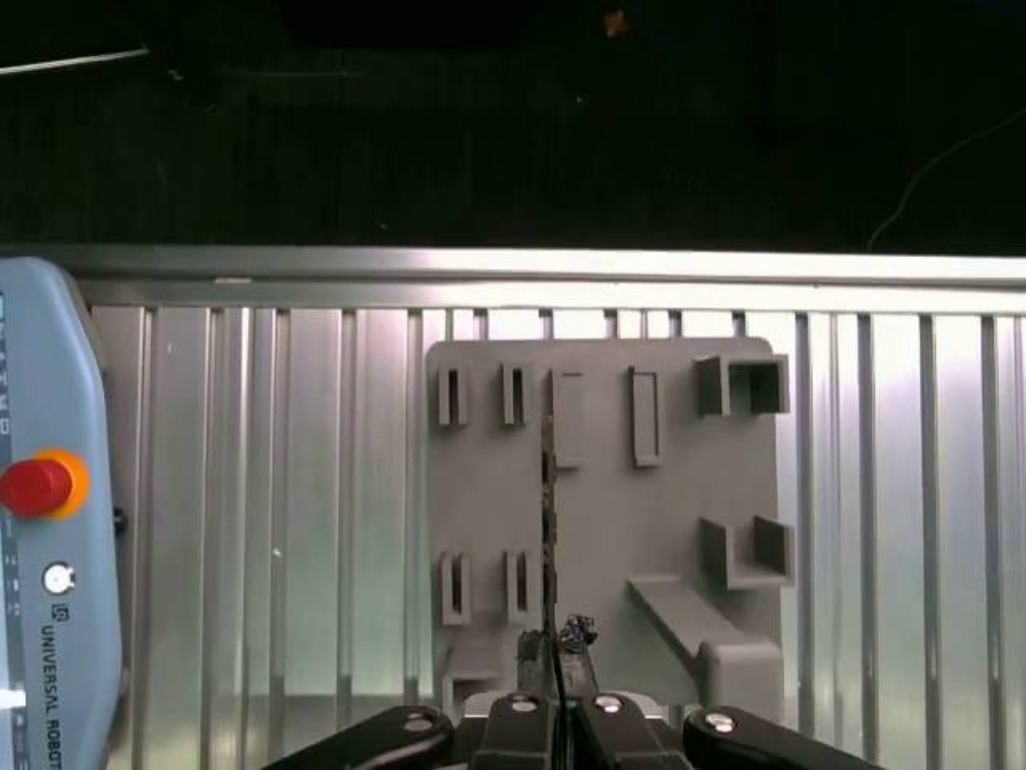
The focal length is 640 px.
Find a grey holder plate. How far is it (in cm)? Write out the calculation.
Location: (675, 549)
Opposite edges: (430, 528), (787, 528)
Size in pixels = 787 - 430 = 357 px
Physical size: about 19.9 cm
Depth = focal length * physical size / size in pixels = 640 * 19.9 / 357 = 35.7 cm
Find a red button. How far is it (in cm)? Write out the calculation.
Location: (34, 485)
Opposite edges: (36, 459), (36, 515)
Size in pixels = 515 - 459 = 56 px
Physical size: about 2.8 cm
Depth = focal length * physical size / size in pixels = 640 * 2.8 / 56 = 32.0 cm
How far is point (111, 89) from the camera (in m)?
1.154
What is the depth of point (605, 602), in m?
0.373
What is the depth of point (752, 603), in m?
0.375
